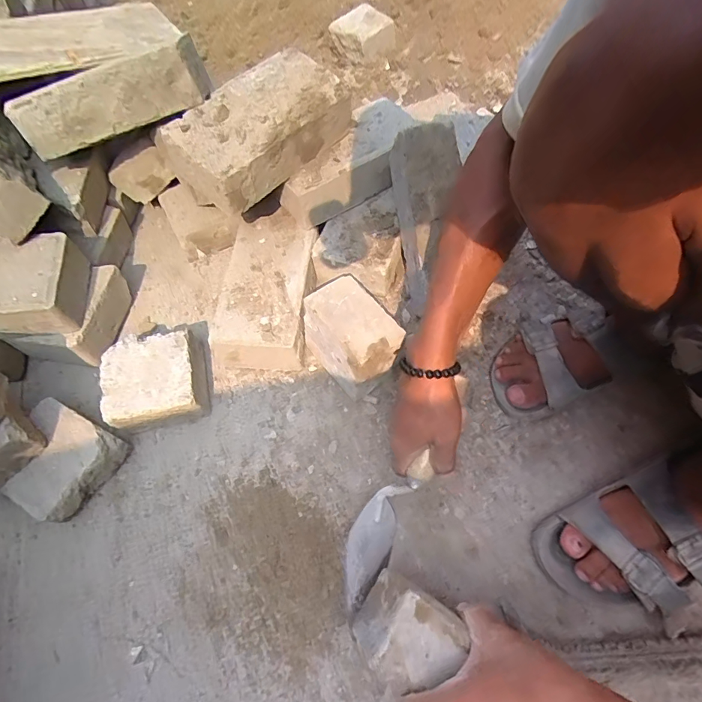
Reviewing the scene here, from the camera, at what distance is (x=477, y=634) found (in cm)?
31.3

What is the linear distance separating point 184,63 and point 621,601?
71.2 centimetres

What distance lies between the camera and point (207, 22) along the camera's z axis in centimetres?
92.2

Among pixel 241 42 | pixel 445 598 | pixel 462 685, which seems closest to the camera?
pixel 462 685

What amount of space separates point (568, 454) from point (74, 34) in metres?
0.771

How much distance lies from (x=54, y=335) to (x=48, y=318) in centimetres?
3.3

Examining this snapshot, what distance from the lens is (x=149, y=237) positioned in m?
0.657

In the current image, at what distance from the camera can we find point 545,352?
50.5 cm

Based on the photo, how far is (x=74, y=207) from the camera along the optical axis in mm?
526

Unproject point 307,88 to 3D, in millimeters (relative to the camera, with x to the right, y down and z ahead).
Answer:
(-51, -308, 502)

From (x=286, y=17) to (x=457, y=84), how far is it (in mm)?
435

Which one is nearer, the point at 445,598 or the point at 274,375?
the point at 445,598

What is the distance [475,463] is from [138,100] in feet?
1.821

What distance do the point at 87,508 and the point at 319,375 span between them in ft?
0.997

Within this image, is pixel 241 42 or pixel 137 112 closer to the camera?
pixel 137 112

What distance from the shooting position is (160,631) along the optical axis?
44.2 centimetres

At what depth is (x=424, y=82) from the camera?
2.824ft

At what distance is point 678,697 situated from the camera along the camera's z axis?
40.1cm

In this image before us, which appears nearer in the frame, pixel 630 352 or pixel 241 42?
pixel 630 352

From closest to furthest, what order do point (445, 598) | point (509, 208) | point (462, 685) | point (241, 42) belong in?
point (462, 685) → point (509, 208) → point (445, 598) → point (241, 42)

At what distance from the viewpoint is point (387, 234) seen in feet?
1.867

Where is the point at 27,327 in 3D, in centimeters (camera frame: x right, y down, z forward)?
(-36.7, -2.7, 48.5)

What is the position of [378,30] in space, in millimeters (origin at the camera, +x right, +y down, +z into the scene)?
(56, -651, 868)
